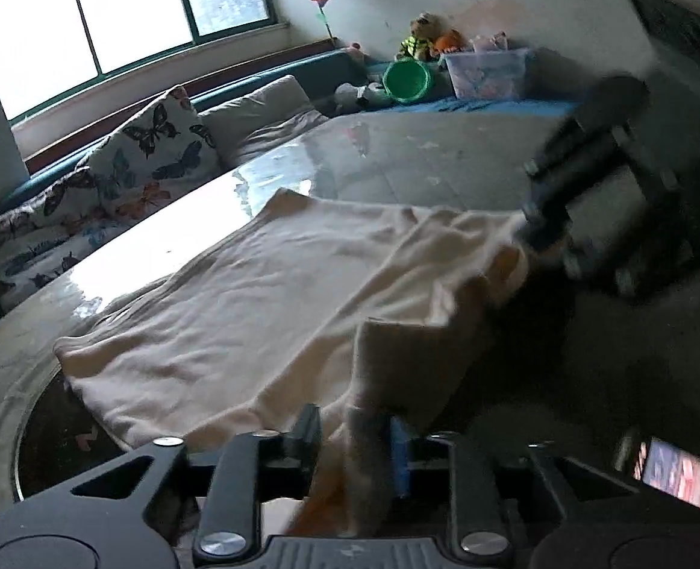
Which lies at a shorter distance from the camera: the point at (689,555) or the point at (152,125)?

The point at (689,555), I think.

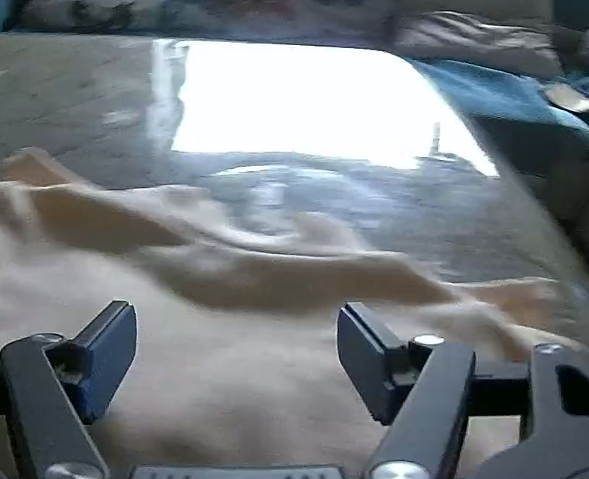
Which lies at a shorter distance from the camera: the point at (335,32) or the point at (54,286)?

The point at (54,286), I think.

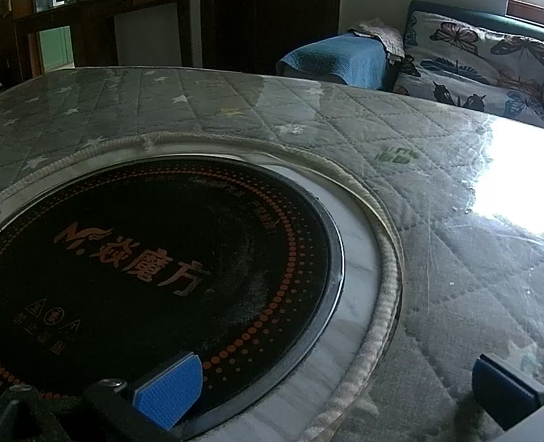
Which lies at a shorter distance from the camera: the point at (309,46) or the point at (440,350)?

The point at (440,350), I think.

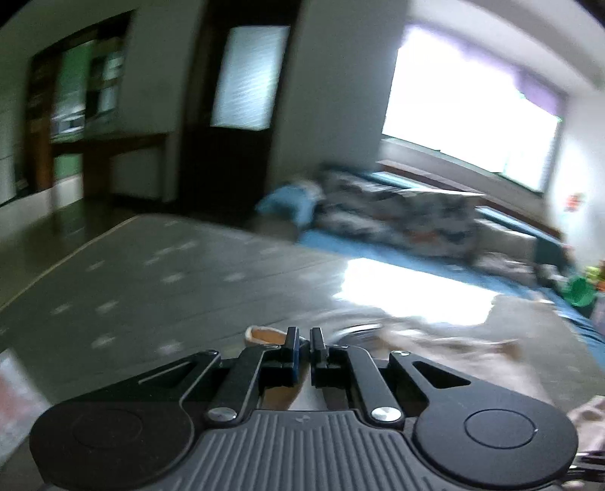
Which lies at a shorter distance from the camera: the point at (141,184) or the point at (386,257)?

The point at (386,257), I think.

